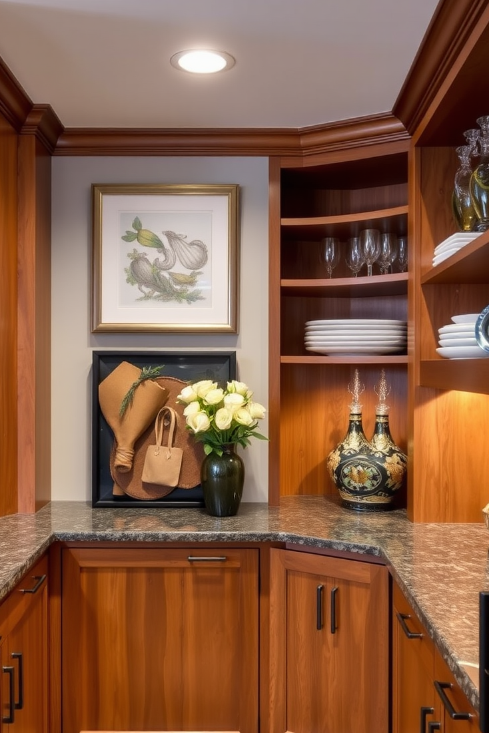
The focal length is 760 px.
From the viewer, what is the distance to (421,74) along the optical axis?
237 centimetres

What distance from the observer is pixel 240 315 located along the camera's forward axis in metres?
3.07

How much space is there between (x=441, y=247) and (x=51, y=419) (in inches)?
65.3

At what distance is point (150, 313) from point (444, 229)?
3.80 feet

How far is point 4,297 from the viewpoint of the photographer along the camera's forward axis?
2.67 m

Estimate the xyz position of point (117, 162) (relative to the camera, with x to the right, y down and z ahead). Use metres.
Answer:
(-0.51, -0.83, 3.07)

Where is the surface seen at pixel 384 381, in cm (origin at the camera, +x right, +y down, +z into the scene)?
(55, 6, 302)

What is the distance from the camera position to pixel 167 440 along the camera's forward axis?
117 inches

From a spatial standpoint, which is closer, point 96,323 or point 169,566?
point 169,566

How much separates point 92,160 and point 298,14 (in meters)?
1.27

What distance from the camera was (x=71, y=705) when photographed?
2.52m

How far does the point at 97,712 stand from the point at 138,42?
214 centimetres

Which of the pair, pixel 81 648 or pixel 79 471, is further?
pixel 79 471

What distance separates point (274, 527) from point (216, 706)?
64 centimetres

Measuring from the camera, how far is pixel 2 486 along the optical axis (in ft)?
8.66

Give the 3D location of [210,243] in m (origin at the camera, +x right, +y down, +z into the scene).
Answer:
(-0.14, -0.49, 3.05)

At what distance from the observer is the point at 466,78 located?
2.10 meters

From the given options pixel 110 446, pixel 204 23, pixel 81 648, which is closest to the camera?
pixel 204 23

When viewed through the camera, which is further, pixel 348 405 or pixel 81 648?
pixel 348 405

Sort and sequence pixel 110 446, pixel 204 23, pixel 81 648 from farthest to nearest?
1. pixel 110 446
2. pixel 81 648
3. pixel 204 23

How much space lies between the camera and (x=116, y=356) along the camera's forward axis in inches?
119

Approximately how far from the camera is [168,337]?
10.1 ft

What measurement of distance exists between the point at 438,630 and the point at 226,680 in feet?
3.88
